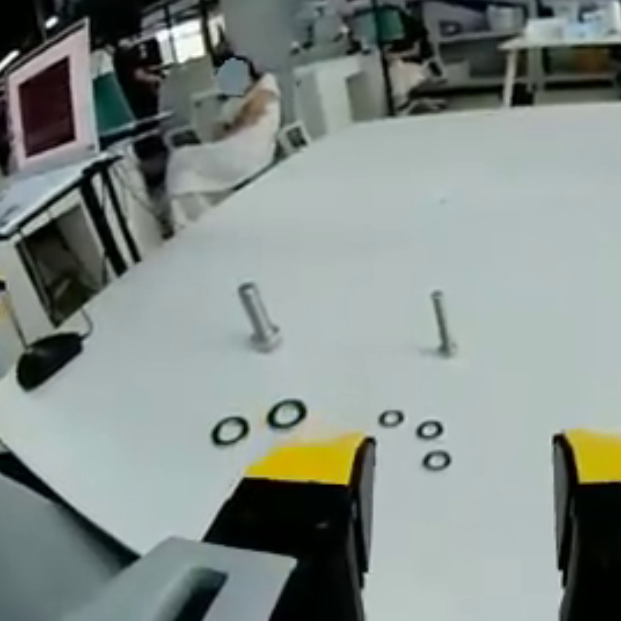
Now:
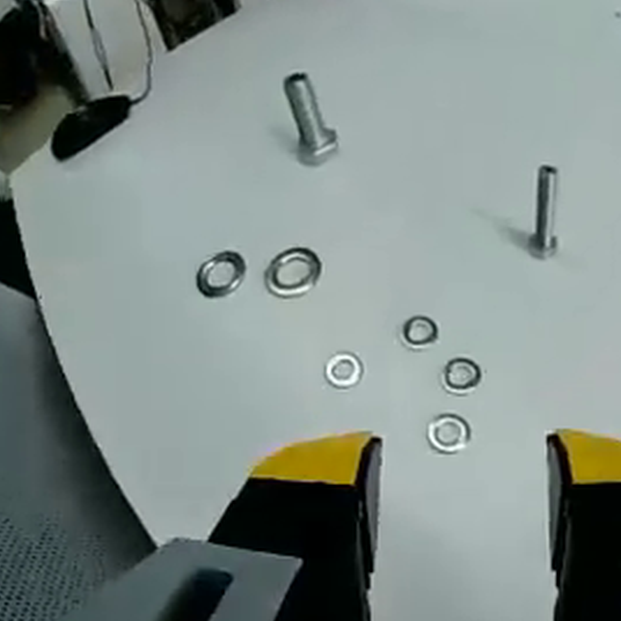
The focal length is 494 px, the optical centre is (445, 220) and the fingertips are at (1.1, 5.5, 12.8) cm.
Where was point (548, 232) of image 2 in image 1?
[449, 340]
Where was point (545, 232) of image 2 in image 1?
[448, 341]
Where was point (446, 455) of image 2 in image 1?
[440, 474]
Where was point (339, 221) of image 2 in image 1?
[305, 378]
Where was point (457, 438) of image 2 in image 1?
[441, 465]
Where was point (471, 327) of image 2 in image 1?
[426, 405]
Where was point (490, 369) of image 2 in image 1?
[449, 422]
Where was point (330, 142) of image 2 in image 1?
[276, 334]
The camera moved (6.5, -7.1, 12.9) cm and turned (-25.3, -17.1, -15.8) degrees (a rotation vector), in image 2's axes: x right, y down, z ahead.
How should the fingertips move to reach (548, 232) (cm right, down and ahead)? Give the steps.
Match in image 1: (449, 340)
Lens distortion: small
Without the rotation = (449, 340) rotated by (25.3, 17.1, 15.8) degrees = (598, 138)
Shift in y = 138 - 232 = -94 px
Pixels from centre = 138 - 220 = -82 px
Depth = (focal length * move down - pixels from centre * move ahead) / shift = (494 * (-7.1) - (-82) * 12.9) / (-94) = (-3507.4 - (-1057.8)) / (-94) = -2449.6 / (-94) = 26.1 cm
Right of the camera = (x - centre x) * depth / focal length = (548 - 445) * 26.1 / 494 = 5.4 cm
Down from the camera = (y - centre y) * depth / focal length = (232 - 220) * 26.1 / 494 = 0.6 cm
From the fingertips = (right, down, depth) - fingertips = (5.4, 0.6, 26.1) - (1.1, 5.5, 12.8) = (4.3, -4.9, 13.3) cm
Between the fingers? no
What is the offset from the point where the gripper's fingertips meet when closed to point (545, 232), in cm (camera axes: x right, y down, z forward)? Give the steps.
Match in image 1: (448, 341)
Lens distortion: small
Without the rotation = (448, 341) rotated by (25.3, 17.1, 15.8) degrees = (596, 138)
Shift in y = 138 - 232 = -94 px
Pixels from centre = 138 - 220 = -82 px
Depth = (focal length * move down - pixels from centre * move ahead) / shift = (494 * (-7.1) - (-82) * 12.9) / (-94) = (-3507.4 - (-1057.8)) / (-94) = -2449.6 / (-94) = 26.1 cm
Right of the camera = (x - centre x) * depth / focal length = (545 - 445) * 26.1 / 494 = 5.3 cm
Down from the camera = (y - centre y) * depth / focal length = (232 - 220) * 26.1 / 494 = 0.6 cm
From the fingertips = (right, down, depth) - fingertips = (5.3, 0.6, 26.1) - (1.1, 5.5, 12.8) = (4.2, -4.9, 13.3) cm
Between the fingers? no
